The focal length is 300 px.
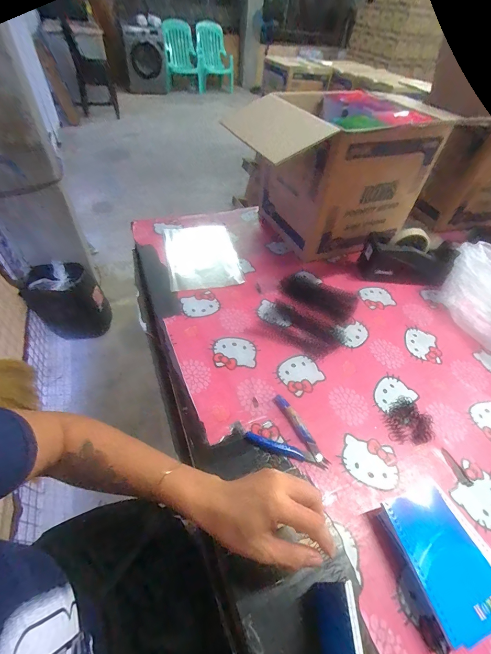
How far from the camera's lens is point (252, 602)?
33.6 centimetres

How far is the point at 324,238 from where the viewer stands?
0.75 metres

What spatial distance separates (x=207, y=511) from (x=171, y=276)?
0.52m

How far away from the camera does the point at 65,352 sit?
1615 millimetres

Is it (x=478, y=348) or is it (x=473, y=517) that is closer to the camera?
(x=473, y=517)

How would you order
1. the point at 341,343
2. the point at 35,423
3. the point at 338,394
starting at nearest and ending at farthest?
the point at 35,423, the point at 338,394, the point at 341,343

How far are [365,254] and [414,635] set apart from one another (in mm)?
661

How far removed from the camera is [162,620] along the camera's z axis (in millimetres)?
392

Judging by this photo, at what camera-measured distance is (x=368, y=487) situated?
1.367 ft

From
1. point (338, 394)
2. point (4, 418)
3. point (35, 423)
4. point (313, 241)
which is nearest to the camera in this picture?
point (4, 418)

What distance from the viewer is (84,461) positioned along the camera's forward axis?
0.34m

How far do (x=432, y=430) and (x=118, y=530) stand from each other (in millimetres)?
527

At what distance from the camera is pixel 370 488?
0.42 m

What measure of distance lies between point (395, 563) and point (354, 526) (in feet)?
0.18

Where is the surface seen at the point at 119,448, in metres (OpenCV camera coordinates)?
(-0.155, 0.148, 0.361)

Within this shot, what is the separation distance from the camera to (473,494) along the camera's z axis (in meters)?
0.43

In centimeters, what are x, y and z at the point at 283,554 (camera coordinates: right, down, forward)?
(3.8, 22.3, 28.9)

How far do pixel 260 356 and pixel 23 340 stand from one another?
1315 millimetres

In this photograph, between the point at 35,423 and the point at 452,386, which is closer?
the point at 35,423

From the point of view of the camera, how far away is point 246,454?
0.44 meters

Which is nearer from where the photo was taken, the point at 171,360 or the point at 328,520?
the point at 328,520

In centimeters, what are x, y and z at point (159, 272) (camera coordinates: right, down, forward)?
(-20.8, -13.2, 71.2)

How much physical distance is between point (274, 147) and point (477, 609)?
1055mm
